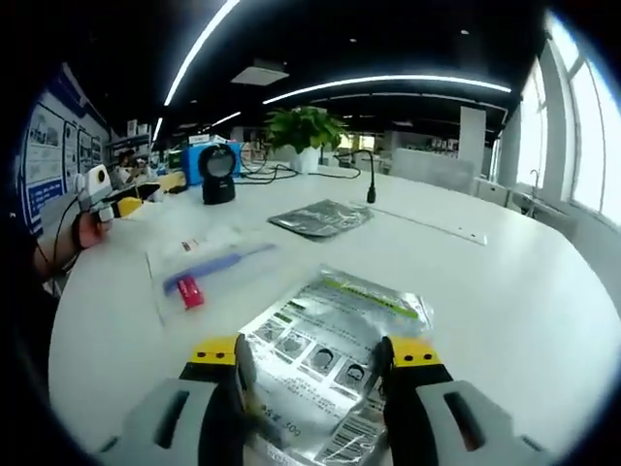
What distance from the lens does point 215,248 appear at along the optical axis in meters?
0.218

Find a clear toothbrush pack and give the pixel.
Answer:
(209, 267)

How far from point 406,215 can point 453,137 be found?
5.602 meters

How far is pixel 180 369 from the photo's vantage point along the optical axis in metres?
0.086

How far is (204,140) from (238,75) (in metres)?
3.749

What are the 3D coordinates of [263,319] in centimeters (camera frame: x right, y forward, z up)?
(-4.2, 13.6, -5.7)

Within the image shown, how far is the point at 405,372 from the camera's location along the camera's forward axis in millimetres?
67

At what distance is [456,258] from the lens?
0.227 meters

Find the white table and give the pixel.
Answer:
(505, 291)

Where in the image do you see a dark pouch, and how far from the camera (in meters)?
(320, 218), 0.322 meters

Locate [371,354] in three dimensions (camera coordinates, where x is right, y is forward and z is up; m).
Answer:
(0.030, 0.110, -0.070)

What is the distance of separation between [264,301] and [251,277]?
0.036 metres

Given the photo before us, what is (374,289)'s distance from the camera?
169 mm

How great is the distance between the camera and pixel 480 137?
321.2 centimetres

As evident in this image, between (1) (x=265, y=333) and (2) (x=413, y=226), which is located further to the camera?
(2) (x=413, y=226)

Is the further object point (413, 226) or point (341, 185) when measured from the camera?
point (341, 185)

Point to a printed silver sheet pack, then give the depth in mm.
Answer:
(335,354), 111 mm

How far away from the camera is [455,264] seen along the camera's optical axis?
0.214m

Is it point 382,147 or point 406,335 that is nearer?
point 406,335

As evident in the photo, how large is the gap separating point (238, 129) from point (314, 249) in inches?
245.43

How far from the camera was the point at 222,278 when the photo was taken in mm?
172
